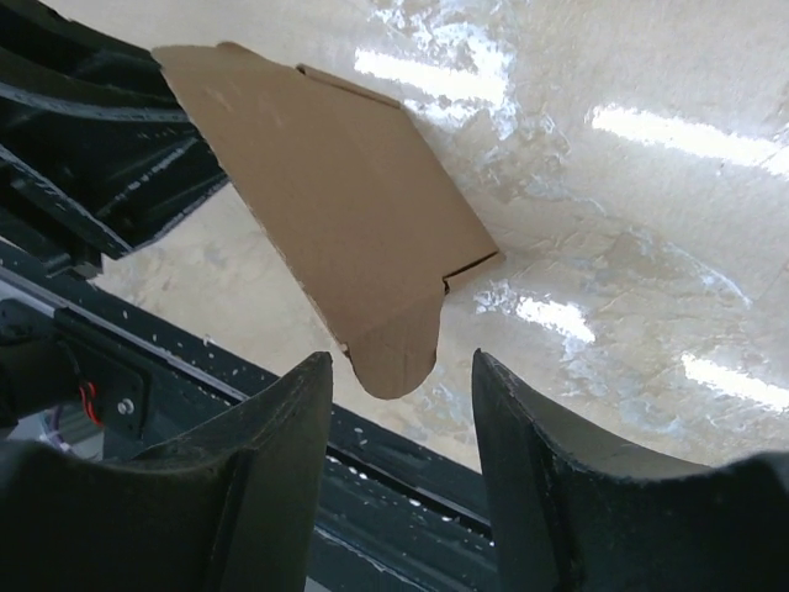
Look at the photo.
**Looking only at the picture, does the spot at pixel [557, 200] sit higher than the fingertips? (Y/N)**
Y

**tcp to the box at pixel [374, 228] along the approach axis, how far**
approx. 5.9 cm

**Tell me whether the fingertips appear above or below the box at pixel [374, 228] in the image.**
below

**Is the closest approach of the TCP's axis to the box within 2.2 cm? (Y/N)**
Y

